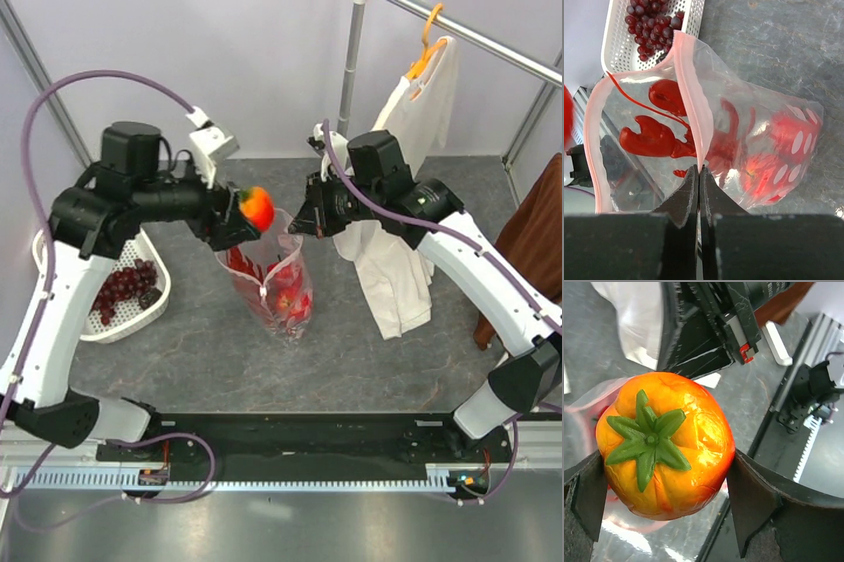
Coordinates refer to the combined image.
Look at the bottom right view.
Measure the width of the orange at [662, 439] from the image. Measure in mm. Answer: Maybe 66 millimetres.
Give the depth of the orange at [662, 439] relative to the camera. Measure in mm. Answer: 107 millimetres or so.
